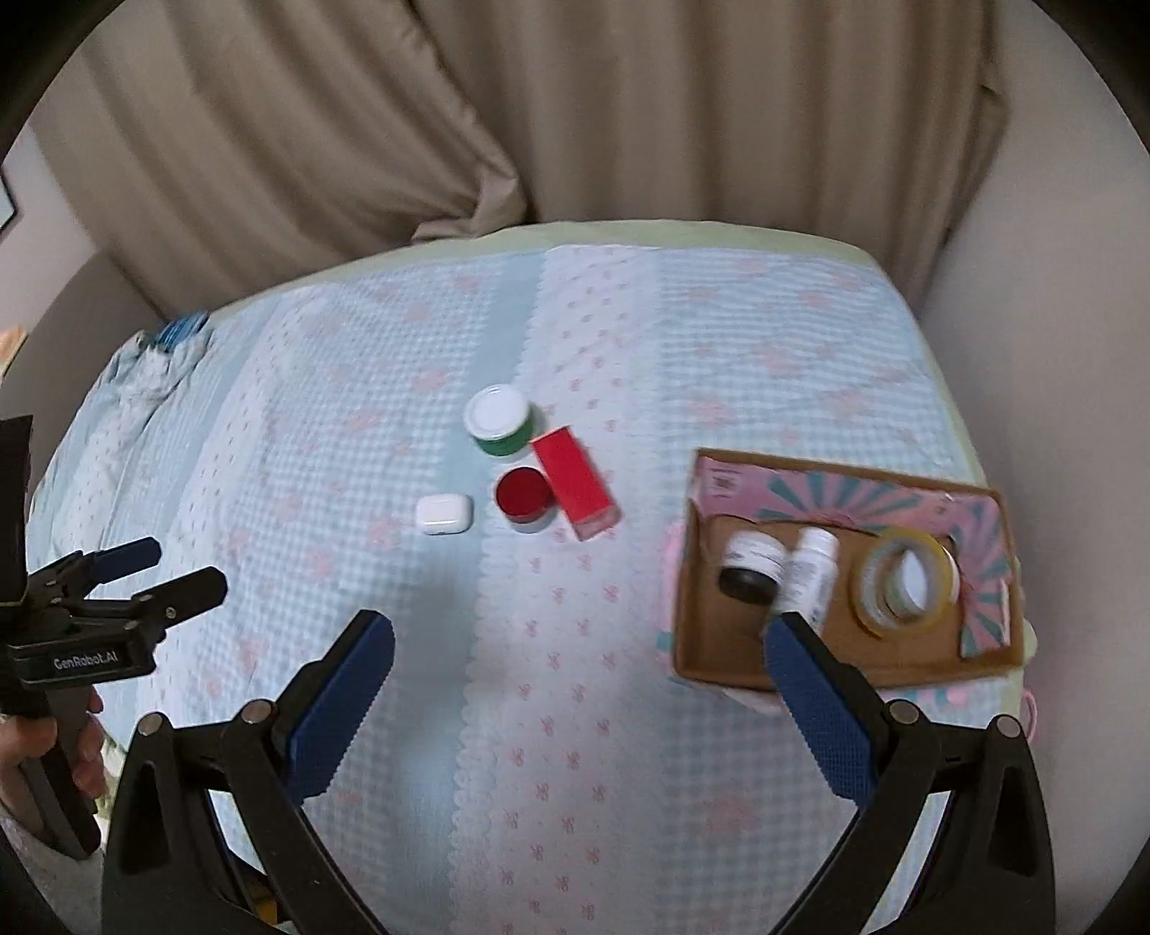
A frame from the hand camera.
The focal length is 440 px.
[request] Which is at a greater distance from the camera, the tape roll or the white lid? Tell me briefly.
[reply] The white lid is more distant.
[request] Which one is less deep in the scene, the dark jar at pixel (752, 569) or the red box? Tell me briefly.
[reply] I'd say the dark jar.
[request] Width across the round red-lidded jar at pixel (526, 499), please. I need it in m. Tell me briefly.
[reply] Around 0.050 m across.
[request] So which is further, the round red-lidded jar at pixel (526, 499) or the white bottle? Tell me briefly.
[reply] That would be the round red-lidded jar.
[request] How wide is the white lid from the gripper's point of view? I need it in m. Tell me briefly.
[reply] The white lid: about 0.067 m.
